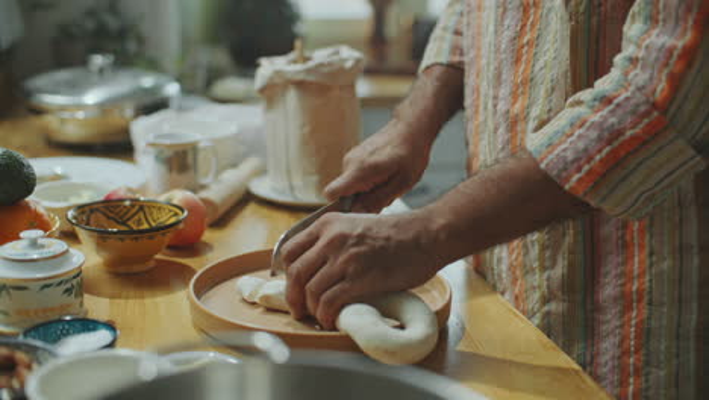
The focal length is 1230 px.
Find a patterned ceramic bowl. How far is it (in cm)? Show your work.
Position in the image: (126, 231)
Opposite edges: (76, 231), (179, 226)
Span in the image = sqrt((179 - 76)^2 + (231 - 226)^2) = 103 px
Real span: about 14.2 cm
Depth = focal length * real span / span in the image = 1230 * 14.2 / 103 = 169.6 cm
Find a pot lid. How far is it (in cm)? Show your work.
Position in the image: (99, 85)
Opposite edges: (24, 88), (176, 82)
Span in the image = sqrt((176 - 24)^2 + (88 - 82)^2) = 152 px
Real span: about 29.9 cm
Depth = focal length * real span / span in the image = 1230 * 29.9 / 152 = 242.0 cm
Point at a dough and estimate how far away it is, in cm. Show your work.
Position in the image: (367, 320)
Opposite edges: (237, 285), (437, 340)
Span in the image = sqrt((437 - 237)^2 + (340 - 285)^2) = 207 px
Real span: about 24.3 cm
Depth = focal length * real span / span in the image = 1230 * 24.3 / 207 = 144.4 cm
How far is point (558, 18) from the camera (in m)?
1.640
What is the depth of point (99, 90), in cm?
237.8
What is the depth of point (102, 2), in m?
3.050
